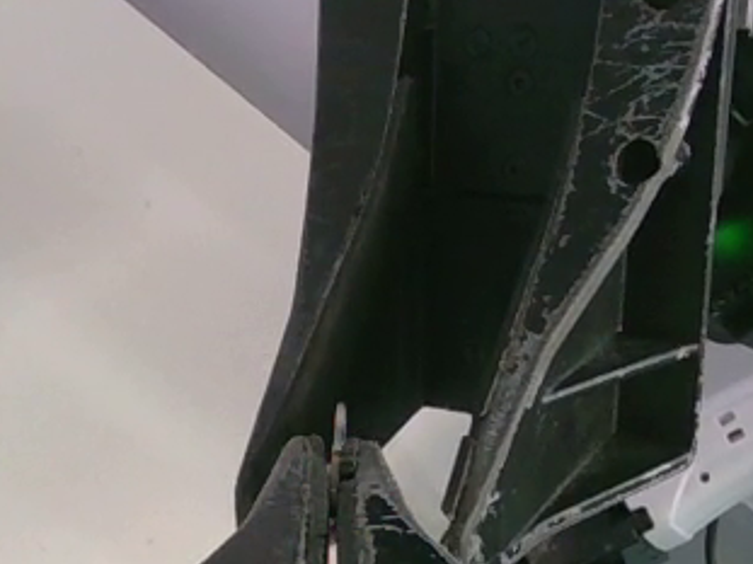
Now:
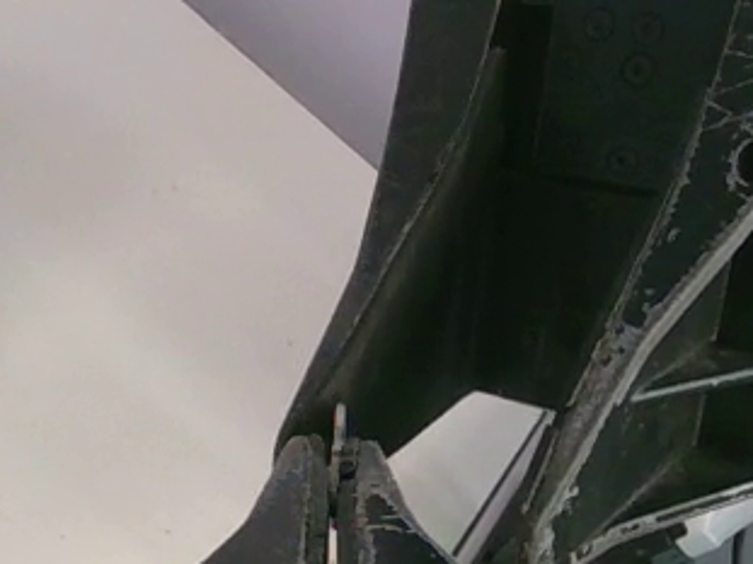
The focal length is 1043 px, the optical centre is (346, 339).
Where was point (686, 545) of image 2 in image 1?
[655, 539]
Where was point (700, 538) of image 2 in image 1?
[669, 532]
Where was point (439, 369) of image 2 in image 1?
moved
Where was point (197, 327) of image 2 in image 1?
[173, 341]
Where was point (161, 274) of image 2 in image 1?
[135, 290]
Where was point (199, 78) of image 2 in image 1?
[170, 97]
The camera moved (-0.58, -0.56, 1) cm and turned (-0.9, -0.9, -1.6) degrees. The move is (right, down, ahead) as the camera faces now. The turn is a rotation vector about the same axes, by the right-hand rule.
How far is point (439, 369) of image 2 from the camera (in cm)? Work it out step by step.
Same point in image 1: it moved, so can't triangulate
Estimated depth ~ 20.3 cm
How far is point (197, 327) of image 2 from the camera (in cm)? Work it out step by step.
Same point in image 1: (173, 341)
Lens distortion: small
Corrected for the turn = (173, 341) rotated by (0.9, 0.9, 1.6) degrees = (190, 320)
Disparity in x = 190 - 197 = -7 px, too small to triangulate
Estimated depth ~ 67.2 cm
